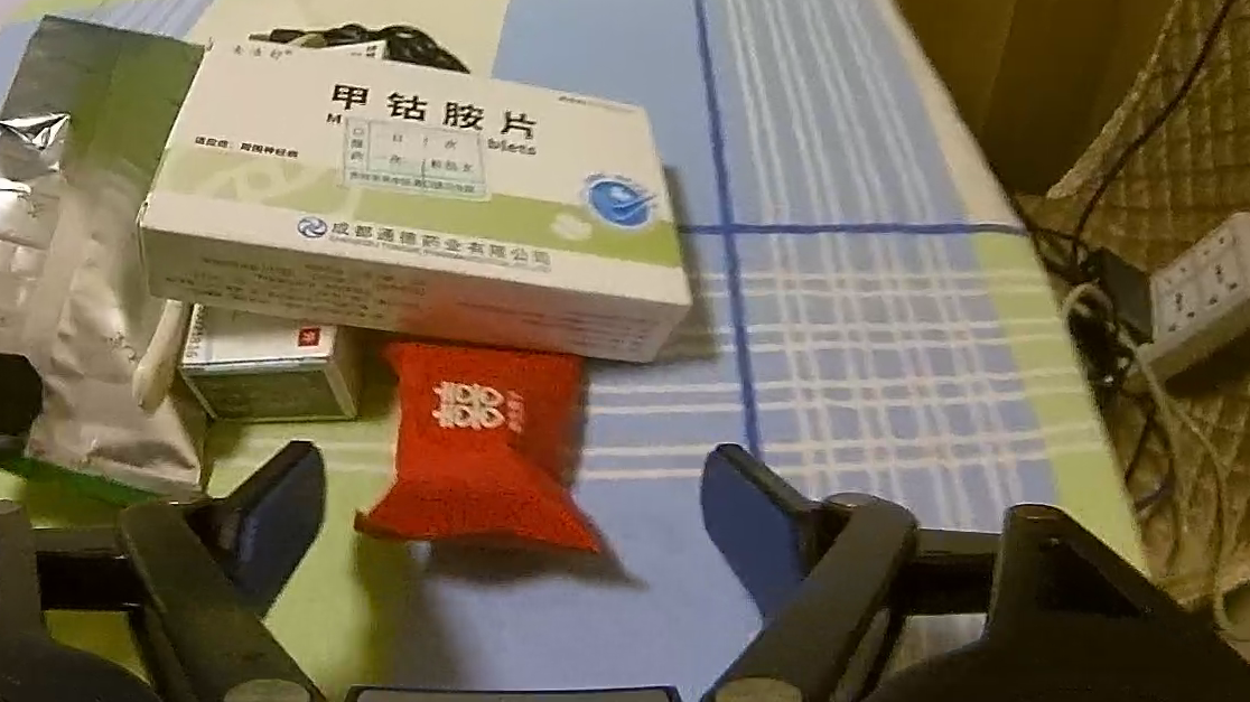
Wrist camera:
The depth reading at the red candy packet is 16.0 cm.
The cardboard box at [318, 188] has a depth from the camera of 17.9 cm.
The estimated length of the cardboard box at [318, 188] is 12.0 cm.
